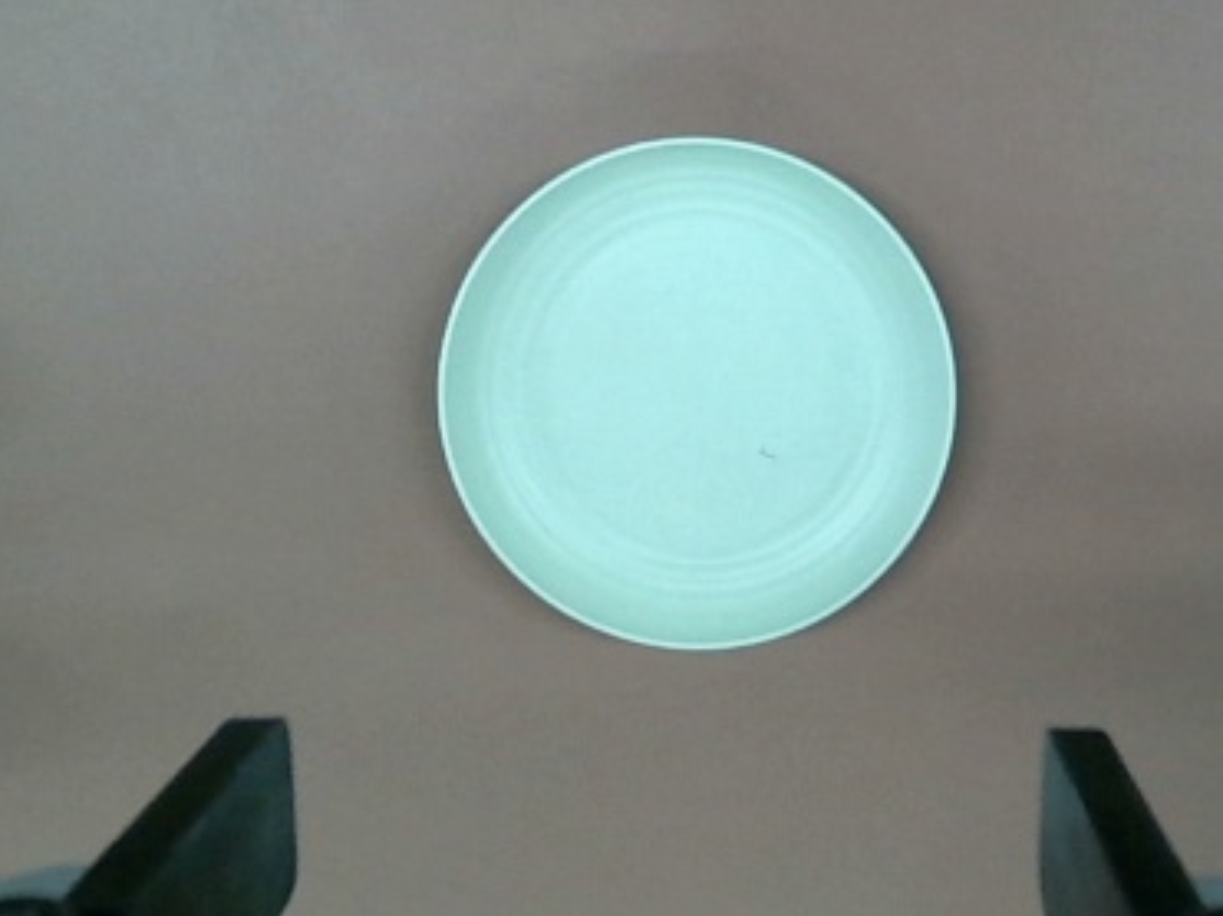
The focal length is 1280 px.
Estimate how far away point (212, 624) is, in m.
0.59
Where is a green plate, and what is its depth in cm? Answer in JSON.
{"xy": [700, 400], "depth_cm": 57.6}
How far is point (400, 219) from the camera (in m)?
0.58
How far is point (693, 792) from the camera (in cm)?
59.5
